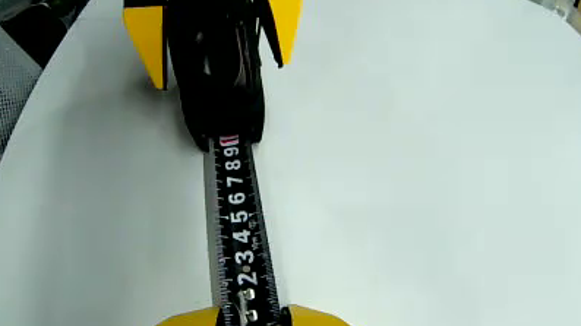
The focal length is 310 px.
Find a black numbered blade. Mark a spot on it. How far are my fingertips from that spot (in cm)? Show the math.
Where the fingertips would meet: pixel (262, 296), depth ≈ 12.5 cm
Black numbered blade: pixel (245, 266), depth ≈ 12.8 cm
Ahead = object depth - fingertip depth = 12.8 - 12.5 = 0.3 cm
Right of the fingertips ≈ -0.8 cm
Down from the fingertips ≈ -1.4 cm
Distance = √(ahead² + right² + down²) = √(0.3² + (-0.8)² + (-1.4)²) = 1.6 cm
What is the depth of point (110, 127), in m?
0.20
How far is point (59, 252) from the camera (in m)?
0.14
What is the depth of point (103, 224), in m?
0.15
